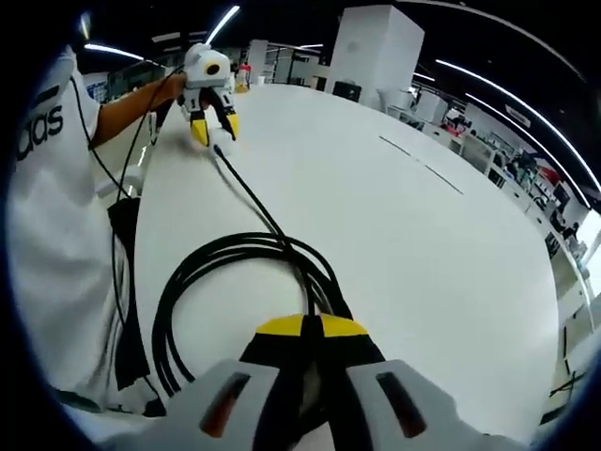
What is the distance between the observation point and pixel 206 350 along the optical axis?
0.096 meters

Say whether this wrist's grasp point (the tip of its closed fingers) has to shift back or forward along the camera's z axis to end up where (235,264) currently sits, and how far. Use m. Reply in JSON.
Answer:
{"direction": "forward", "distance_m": 0.020}

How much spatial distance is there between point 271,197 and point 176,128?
39.9cm

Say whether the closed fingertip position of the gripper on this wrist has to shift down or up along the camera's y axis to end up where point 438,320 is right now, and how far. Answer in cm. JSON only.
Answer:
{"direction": "down", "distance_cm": 2.6}

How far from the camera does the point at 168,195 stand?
189mm

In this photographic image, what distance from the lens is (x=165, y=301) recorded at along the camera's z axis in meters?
0.104

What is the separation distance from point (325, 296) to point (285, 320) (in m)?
0.054

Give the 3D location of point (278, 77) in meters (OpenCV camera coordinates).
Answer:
(-1.162, -5.432, 5.486)

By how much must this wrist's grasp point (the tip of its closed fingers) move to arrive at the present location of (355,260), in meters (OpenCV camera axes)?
(0.028, -0.028, 0.046)

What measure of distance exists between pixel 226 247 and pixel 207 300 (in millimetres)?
47

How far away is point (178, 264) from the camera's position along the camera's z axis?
0.443 ft

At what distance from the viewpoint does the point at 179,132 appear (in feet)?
1.117

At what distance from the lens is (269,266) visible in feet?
0.504

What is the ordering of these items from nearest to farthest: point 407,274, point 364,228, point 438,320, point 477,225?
point 438,320 → point 407,274 → point 364,228 → point 477,225

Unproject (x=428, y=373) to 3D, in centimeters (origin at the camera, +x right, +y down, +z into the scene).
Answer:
(9.1, 11.1, 10.2)

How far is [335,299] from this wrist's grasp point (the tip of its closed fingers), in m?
0.013

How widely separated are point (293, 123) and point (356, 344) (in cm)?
50.7

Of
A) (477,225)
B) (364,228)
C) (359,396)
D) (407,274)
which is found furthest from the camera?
(477,225)

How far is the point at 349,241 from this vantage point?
0.189m

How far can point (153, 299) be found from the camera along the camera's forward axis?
4.24 inches

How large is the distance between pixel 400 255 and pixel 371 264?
0.131ft

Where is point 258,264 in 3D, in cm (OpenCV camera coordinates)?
(-4.2, 2.8, 15.3)

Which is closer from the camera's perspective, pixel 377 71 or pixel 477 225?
pixel 477 225

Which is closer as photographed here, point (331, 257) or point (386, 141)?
point (331, 257)

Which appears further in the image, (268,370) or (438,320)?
(438,320)

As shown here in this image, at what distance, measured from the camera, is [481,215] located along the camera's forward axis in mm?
314

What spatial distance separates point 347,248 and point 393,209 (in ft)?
0.359
